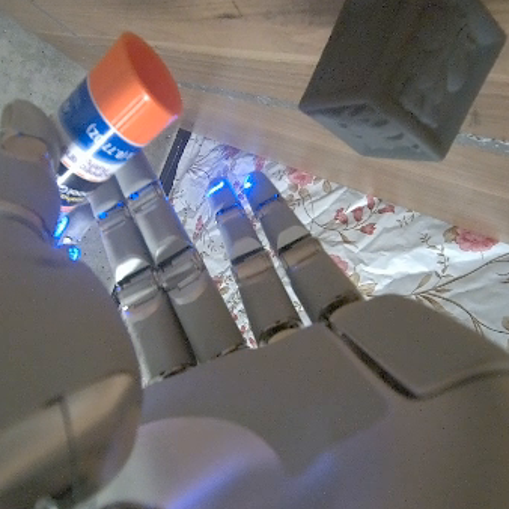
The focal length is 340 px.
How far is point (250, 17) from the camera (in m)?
0.231
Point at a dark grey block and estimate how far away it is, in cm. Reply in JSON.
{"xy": [402, 74], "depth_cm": 13.6}
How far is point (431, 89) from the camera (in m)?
0.142
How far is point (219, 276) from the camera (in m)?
0.715
